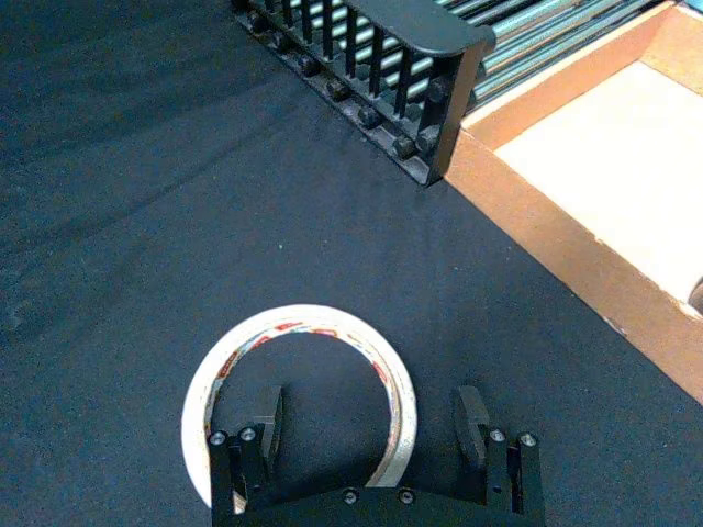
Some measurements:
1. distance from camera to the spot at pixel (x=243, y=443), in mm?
148 mm.
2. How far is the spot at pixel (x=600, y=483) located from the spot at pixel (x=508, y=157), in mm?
175 mm.
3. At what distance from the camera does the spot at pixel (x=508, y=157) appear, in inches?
10.1 in.
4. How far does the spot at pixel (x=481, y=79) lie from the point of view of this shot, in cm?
21.3 cm.
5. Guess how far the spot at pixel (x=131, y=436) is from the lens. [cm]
17.3 cm.
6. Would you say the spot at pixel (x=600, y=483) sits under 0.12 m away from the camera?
No.
